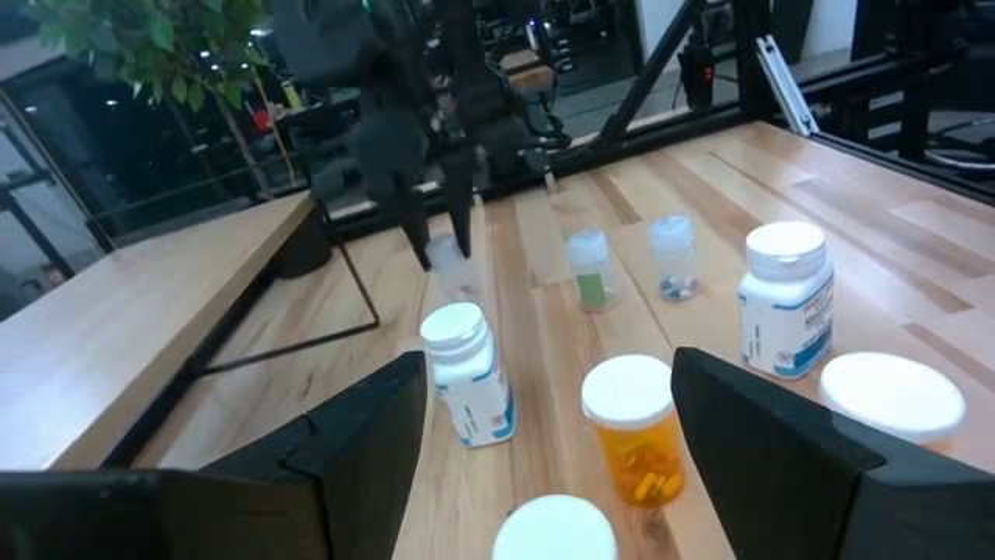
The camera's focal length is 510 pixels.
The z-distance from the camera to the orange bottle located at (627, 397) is 22.8 cm.
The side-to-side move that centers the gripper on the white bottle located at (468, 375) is 3.0 cm left.
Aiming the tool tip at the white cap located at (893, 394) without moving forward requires 13.6 cm right and 4.6 cm down.
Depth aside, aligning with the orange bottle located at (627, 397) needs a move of 4.6 cm right and 7.0 cm down.
